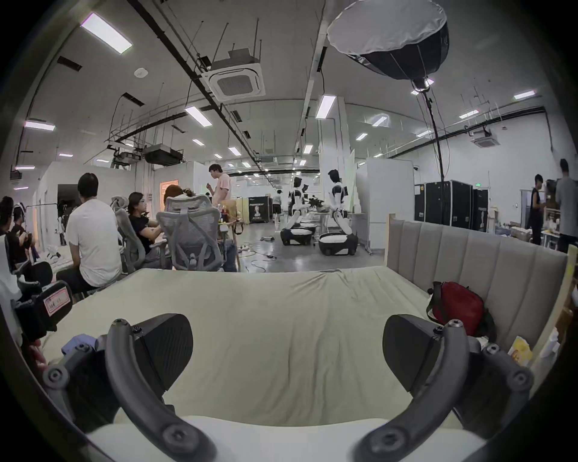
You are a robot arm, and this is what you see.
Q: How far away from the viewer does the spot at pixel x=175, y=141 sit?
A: 597.4 centimeters.
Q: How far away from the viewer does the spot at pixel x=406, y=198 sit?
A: 273.1 centimeters.
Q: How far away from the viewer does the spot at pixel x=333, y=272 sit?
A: 107.0 centimeters.
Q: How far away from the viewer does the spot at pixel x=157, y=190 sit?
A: 606.1 centimeters.
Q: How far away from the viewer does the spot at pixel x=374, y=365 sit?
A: 35.3 centimeters.
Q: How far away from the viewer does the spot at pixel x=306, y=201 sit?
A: 378.2 centimeters.
